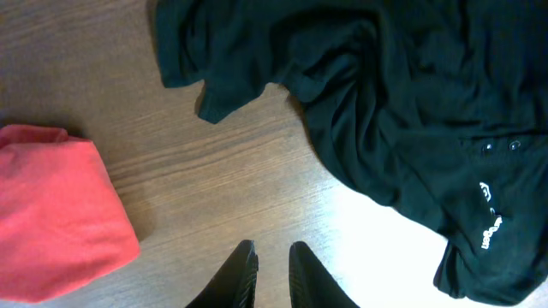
1. How far does the fabric at (69, 242) sit from the gripper fingertips?
1. 0.141 m 2. 0.254 m
2.
